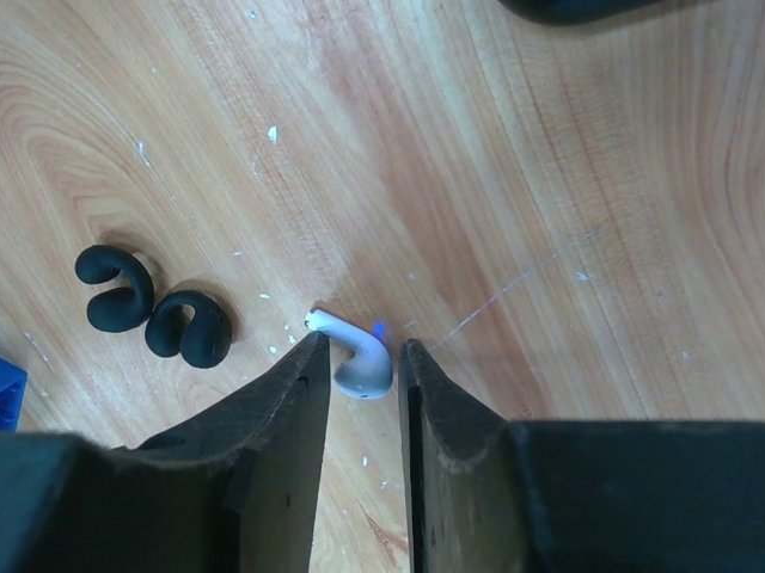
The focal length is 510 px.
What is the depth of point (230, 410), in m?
0.092
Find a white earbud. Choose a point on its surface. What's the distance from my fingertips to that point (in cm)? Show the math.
Where the fingertips would meet: at (362, 345), depth ≈ 14.9 cm
White earbud: at (361, 376), depth ≈ 15.4 cm
Ahead = object depth − fingertip depth = 15.4 − 14.9 = 0.5 cm
Right of the fingertips ≈ -0.1 cm
Down from the fingertips ≈ 1.0 cm
Total distance = √(ahead² + right² + down²) = √(0.5² + (-0.1)² + 1.0²) = 1.1 cm
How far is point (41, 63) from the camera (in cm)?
14.0
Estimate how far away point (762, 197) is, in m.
0.118
